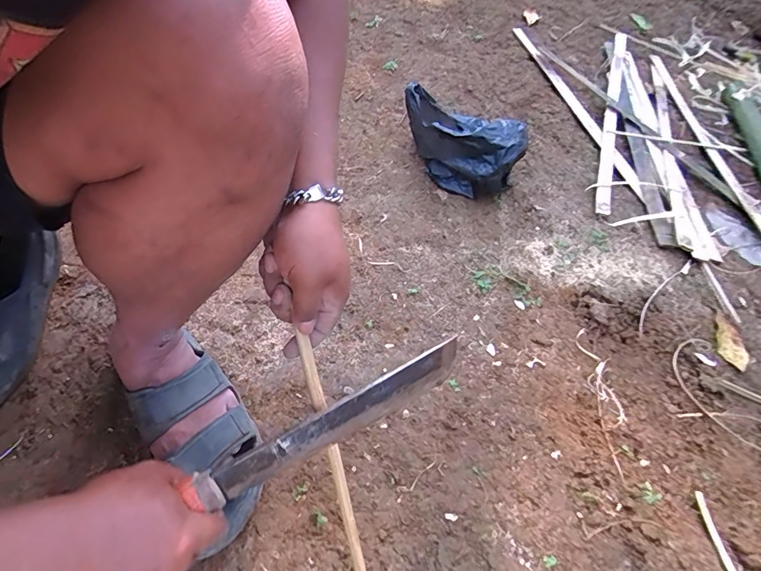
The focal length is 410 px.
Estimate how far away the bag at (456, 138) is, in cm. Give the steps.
Edges: (404, 102), (527, 147)
Physical size ≈ 24.1 cm
Size in the image = sqrt((527 - 404)^2 + (147 - 102)^2) = 131 px
Depth = focal length * physical size / size in the image = 410 * 24.1 / 131 = 75.4 cm
